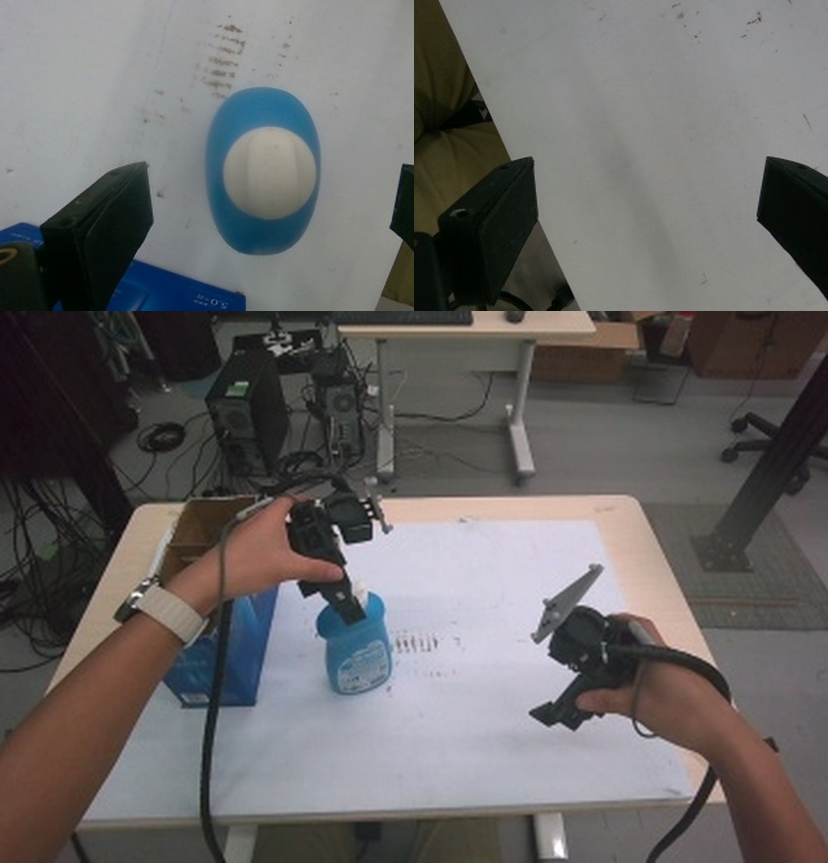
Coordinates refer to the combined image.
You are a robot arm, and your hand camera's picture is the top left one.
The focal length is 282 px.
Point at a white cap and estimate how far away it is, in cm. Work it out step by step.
Position in the image: (269, 172)
Edge pixels: (225, 158), (313, 187)
Apparent size = √((313 - 225)² + (187 - 158)²) = 93 px
Real size ≈ 3.2 cm
Depth = focal length · real size / apparent size = 282 · 3.2 / 93 = 9.7 cm
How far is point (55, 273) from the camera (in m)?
0.061
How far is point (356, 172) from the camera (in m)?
0.288
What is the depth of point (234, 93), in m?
0.279
